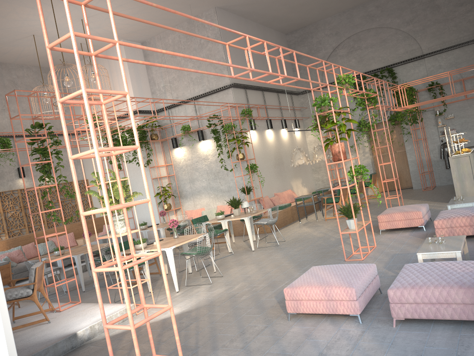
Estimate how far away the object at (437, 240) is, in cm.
558.0
